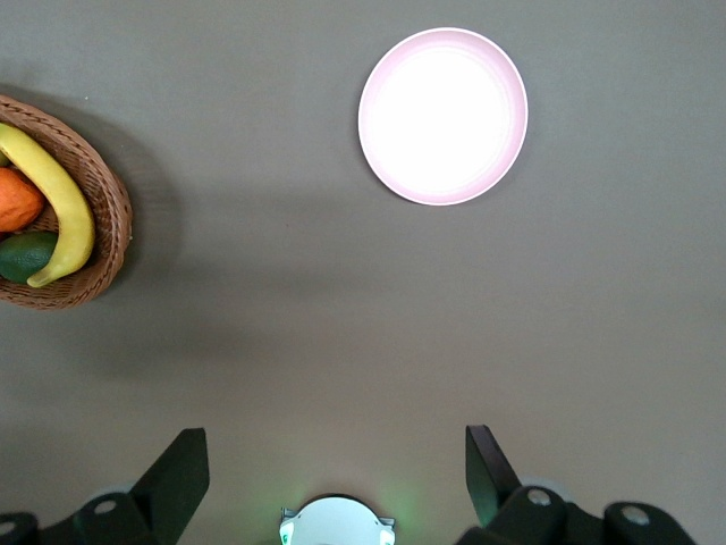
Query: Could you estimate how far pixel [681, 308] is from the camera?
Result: 0.589 meters
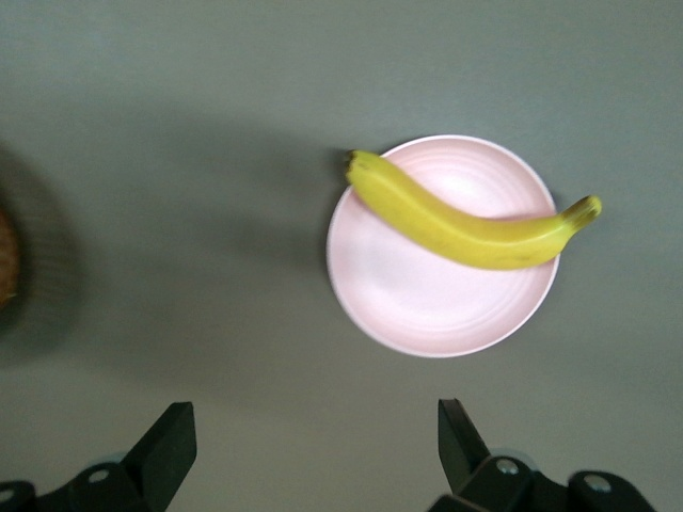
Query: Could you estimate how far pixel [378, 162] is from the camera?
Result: 0.315 meters
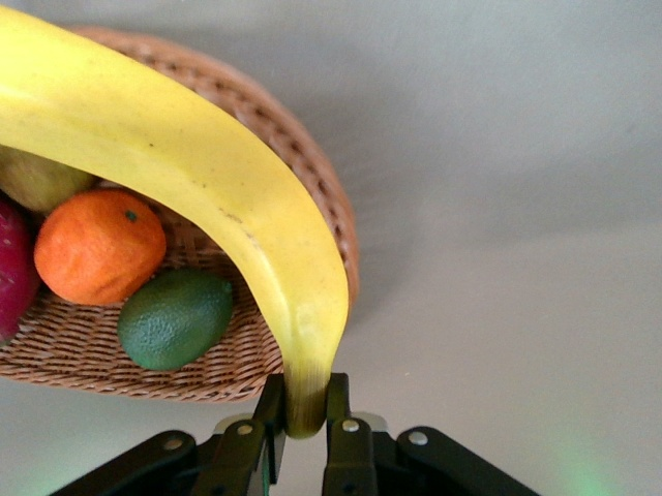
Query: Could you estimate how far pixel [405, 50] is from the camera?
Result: 0.240 meters
